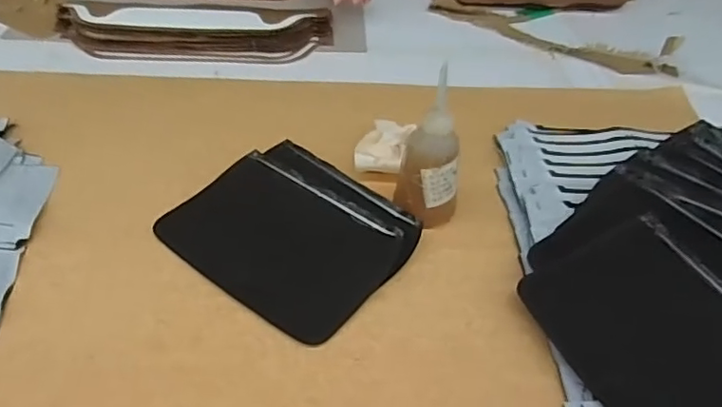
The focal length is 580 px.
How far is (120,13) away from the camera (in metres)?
0.870

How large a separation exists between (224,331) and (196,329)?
0.98 inches

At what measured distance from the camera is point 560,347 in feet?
1.611

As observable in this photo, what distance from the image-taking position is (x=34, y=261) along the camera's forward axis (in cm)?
54.4

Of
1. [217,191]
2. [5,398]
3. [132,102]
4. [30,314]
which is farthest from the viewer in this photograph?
[132,102]

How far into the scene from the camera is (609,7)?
1054 mm

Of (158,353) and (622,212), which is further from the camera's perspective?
(622,212)

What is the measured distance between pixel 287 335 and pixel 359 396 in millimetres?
85

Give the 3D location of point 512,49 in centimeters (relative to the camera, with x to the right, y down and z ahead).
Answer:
(24.1, -24.4, 91.9)

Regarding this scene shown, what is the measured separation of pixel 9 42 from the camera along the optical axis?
2.793ft

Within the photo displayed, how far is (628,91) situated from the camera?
33.03 inches

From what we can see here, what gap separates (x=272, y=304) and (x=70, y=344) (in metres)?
0.169

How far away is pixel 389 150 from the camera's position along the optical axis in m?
0.670

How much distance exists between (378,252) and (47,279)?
306mm

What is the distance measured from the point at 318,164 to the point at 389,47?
13.48 inches

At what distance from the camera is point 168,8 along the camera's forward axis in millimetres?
879

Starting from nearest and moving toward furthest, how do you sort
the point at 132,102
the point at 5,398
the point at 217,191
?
the point at 5,398 → the point at 217,191 → the point at 132,102

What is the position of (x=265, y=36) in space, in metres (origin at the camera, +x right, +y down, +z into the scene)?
(-0.144, -0.252, 0.872)

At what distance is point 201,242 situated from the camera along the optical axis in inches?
21.99

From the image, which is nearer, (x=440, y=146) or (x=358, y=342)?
(x=358, y=342)

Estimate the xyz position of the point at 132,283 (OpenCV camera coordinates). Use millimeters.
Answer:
(-210, 74, 531)

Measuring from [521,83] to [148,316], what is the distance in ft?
1.993

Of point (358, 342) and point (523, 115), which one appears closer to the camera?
point (358, 342)
